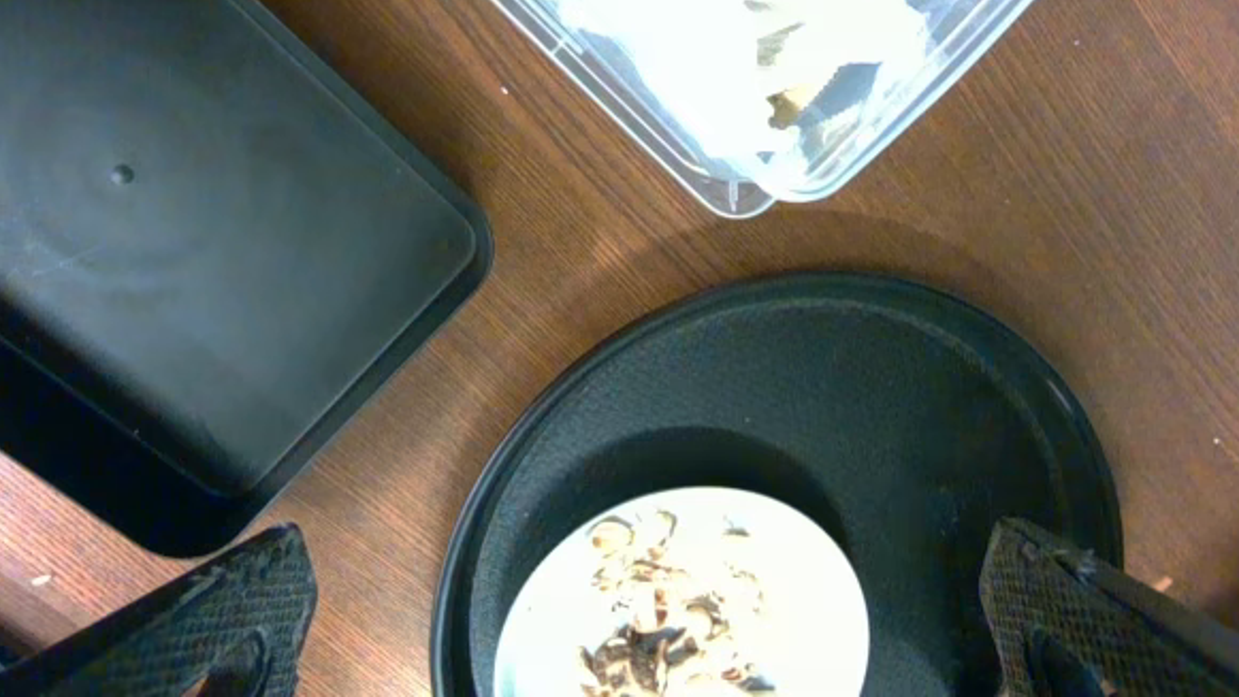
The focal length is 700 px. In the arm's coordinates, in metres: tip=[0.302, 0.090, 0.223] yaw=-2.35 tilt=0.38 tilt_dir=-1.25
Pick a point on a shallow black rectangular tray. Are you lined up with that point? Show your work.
Shallow black rectangular tray: at (233, 248)
Spot straight below the gripper: (565, 329)
Error right in the picture ≈ -0.139 m
Error up in the picture ≈ 0.037 m
Picture right, in the arm's axes = (cos(yaw), sin(yaw)) = (cos(-2.35), sin(-2.35)) = (-0.703, -0.711)
Picture up, in the arm's axes = (-sin(yaw), cos(yaw)) = (0.711, -0.703)
Move = error right · picture right + error up · picture up = -0.139 · (-0.703, -0.711) + 0.037 · (0.711, -0.703) = (0.124, 0.073) m
Target = tip + move = (0.302, 0.090) + (0.124, 0.073) = (0.426, 0.163) m
Distance to move = √(0.124² + 0.073²) = 0.144 m
Lined up (within 0.02 m)? 0.144 ≥ 0.02, so no
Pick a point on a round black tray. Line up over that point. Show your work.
Round black tray: at (830, 391)
Spot straight below the gripper: (565, 329)
Error right in the picture ≈ 0.132 m
Error up in the picture ≈ -0.034 m
Picture right, in the arm's axes = (cos(yaw), sin(yaw)) = (cos(-2.35), sin(-2.35)) = (-0.703, -0.711)
Picture up, in the arm's axes = (-sin(yaw), cos(yaw)) = (0.711, -0.703)
Move = error right · picture right + error up · picture up = 0.132 · (-0.703, -0.711) + (-0.034) · (0.711, -0.703) = (-0.117, -0.070) m
Target = tip + move = (0.302, 0.090) + (-0.117, -0.070) = (0.185, 0.020) m
Distance to move = √((-0.117)² + (-0.070)²) = 0.136 m
Lined up before the move (within 0.02 m)? 0.136 ≥ 0.02, so no
